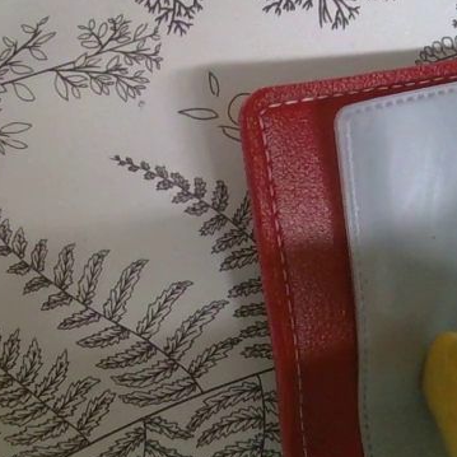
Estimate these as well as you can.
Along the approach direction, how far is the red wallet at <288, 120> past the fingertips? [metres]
Estimated 0.014 metres.
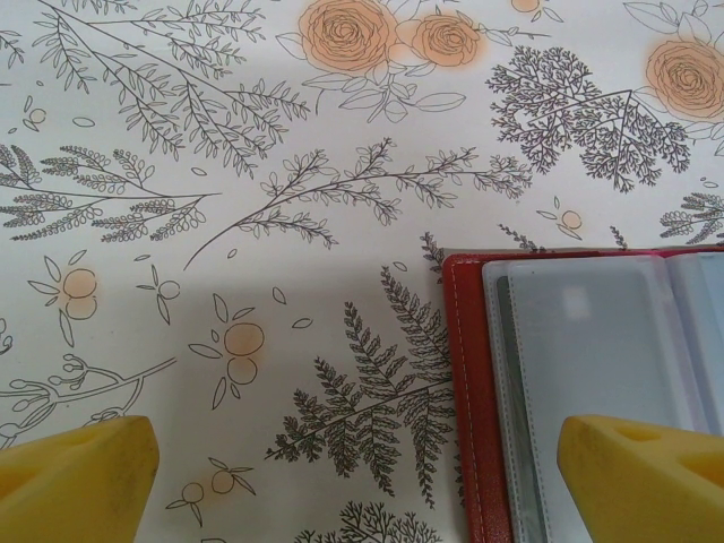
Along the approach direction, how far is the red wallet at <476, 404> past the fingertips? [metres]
Estimated 0.038 metres.
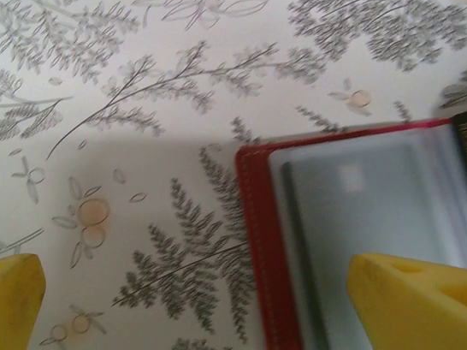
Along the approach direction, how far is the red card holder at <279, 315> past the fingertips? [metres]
Estimated 0.015 metres.
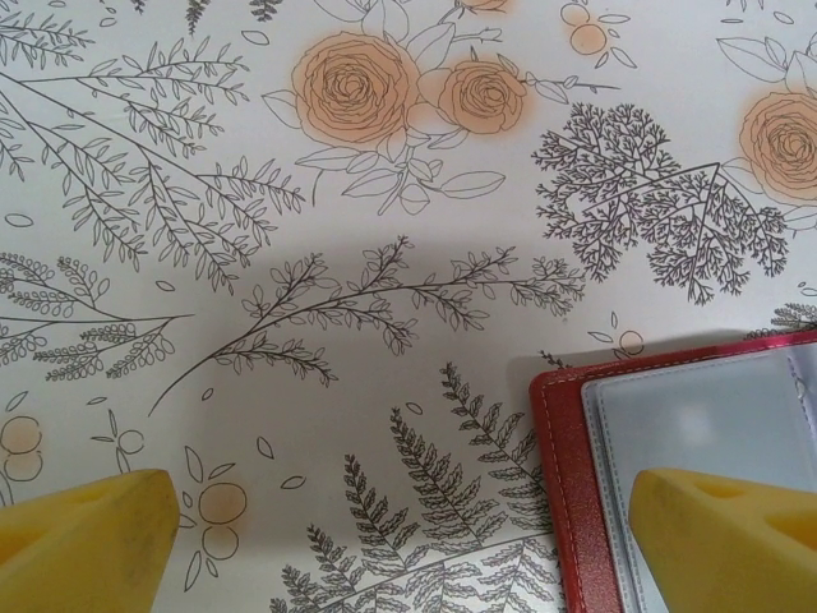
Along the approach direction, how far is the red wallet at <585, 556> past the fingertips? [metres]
Estimated 0.022 metres.
